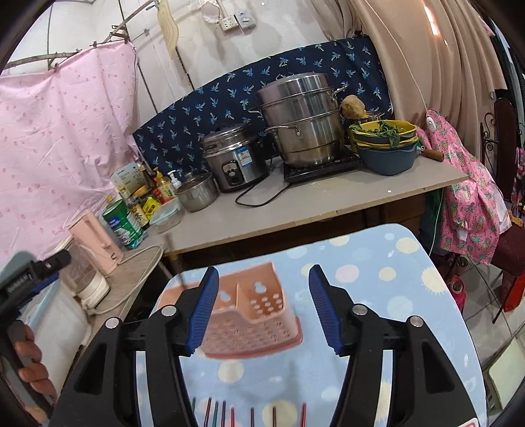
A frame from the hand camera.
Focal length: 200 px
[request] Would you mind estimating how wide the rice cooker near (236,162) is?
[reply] 8.4 in.
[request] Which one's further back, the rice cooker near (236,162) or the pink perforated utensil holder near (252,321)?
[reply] The rice cooker.
